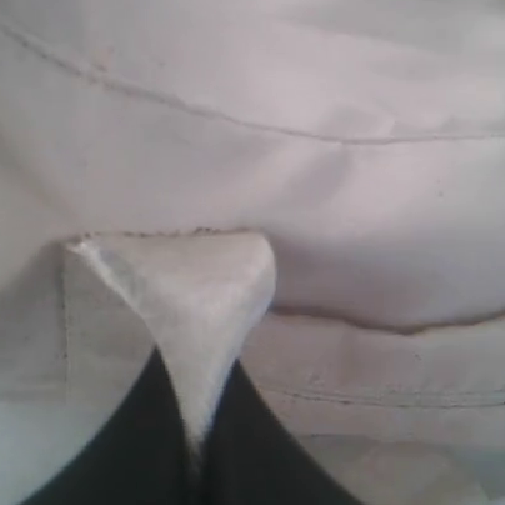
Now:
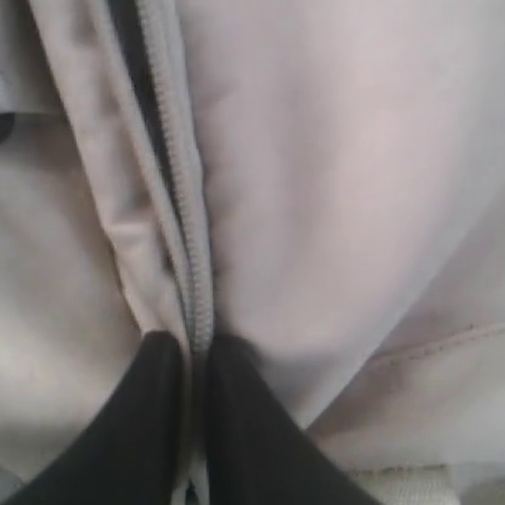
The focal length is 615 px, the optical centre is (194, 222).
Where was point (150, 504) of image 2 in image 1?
on the gripper
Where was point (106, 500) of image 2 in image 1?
on the gripper
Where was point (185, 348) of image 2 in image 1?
moved
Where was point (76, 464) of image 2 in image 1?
on the gripper
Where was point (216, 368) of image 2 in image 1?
on the gripper
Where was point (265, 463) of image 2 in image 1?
on the gripper
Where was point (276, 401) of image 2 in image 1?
moved
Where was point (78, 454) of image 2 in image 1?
on the gripper
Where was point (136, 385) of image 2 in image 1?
on the gripper
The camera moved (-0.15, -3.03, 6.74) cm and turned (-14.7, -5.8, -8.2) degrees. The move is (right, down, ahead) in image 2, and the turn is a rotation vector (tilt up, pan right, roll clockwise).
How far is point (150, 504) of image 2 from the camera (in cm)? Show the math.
Same point in image 1: it moves with the camera, so can't triangulate
Estimated depth ≈ 6.6 cm
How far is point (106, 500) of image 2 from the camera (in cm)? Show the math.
Same point in image 1: it moves with the camera, so can't triangulate
Estimated depth ≈ 6.6 cm
